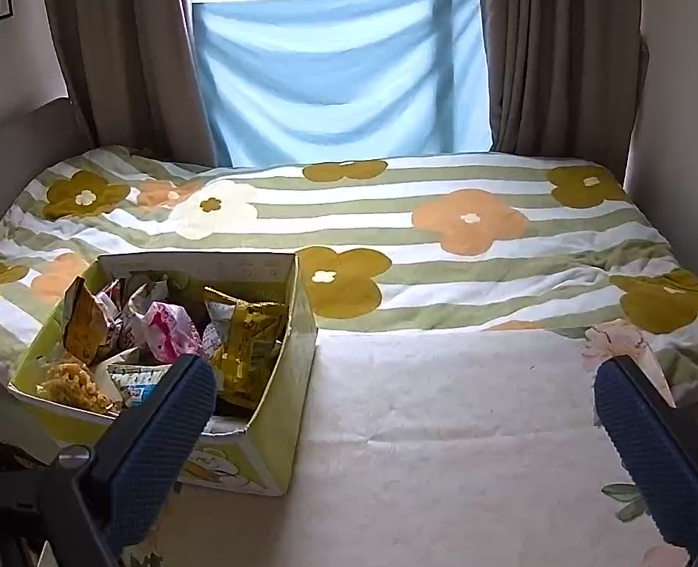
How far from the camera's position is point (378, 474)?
0.397m

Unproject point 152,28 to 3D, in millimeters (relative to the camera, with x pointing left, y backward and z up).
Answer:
(691, -1245, 825)

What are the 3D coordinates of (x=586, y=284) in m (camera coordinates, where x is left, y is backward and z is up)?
(-0.458, -0.795, -0.010)

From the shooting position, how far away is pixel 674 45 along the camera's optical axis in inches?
34.12

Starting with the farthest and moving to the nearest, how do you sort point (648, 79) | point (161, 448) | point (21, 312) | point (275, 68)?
point (275, 68) → point (648, 79) → point (21, 312) → point (161, 448)

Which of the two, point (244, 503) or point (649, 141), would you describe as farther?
point (649, 141)

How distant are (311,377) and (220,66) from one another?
4.339ft

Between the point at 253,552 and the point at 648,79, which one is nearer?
the point at 253,552

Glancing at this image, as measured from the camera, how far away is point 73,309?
0.448 m

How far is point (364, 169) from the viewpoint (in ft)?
4.184

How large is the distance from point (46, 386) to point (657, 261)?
1.051 metres

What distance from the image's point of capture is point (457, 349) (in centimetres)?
51.2

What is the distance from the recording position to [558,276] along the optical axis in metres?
0.838

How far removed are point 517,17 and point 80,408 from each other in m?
1.429

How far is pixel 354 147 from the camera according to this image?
1.555 metres

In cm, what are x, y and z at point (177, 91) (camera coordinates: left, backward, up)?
(61.1, -138.2, 64.0)

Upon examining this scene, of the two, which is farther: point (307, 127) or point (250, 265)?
point (307, 127)

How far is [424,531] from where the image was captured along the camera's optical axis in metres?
0.343

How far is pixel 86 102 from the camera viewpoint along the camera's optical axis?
53.72 inches

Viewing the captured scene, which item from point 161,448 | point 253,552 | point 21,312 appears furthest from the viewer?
point 21,312

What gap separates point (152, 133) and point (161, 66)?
283 mm

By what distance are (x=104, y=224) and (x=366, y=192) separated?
744 millimetres

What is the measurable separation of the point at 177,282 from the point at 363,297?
1.370 feet
